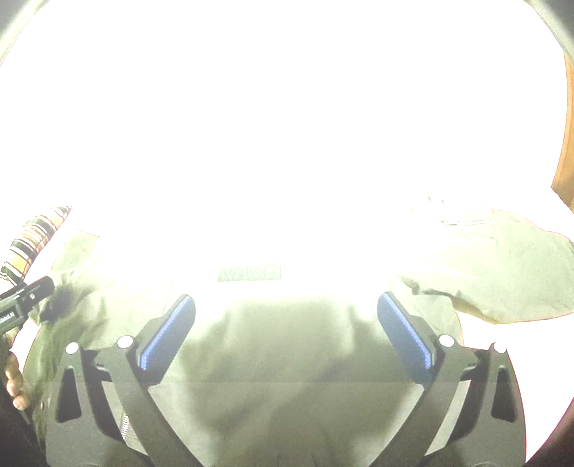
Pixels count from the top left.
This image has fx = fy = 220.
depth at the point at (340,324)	15 centimeters.
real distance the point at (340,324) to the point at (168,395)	15 centimeters.
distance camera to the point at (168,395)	12 centimeters.
